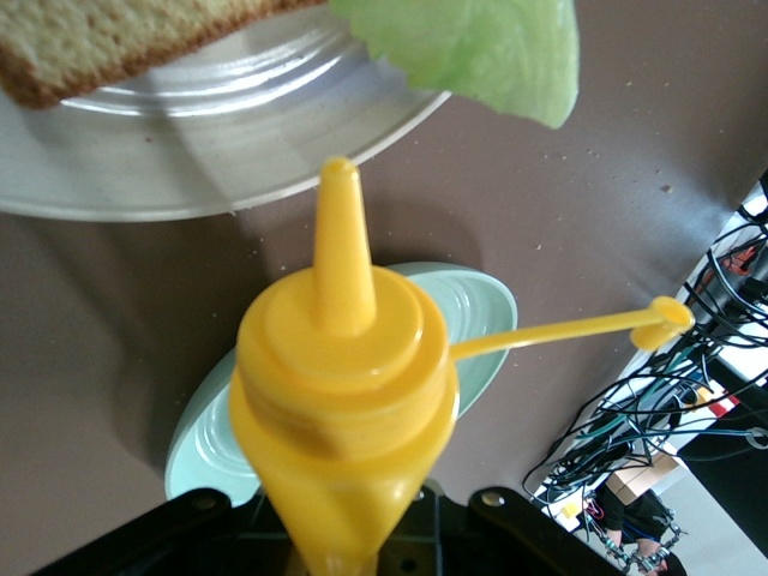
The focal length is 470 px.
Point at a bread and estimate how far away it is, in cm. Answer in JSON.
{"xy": [65, 48], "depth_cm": 9.0}
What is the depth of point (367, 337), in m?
0.102
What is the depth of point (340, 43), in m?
0.127
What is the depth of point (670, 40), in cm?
21.7
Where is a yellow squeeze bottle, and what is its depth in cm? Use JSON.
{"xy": [345, 390], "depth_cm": 9.7}
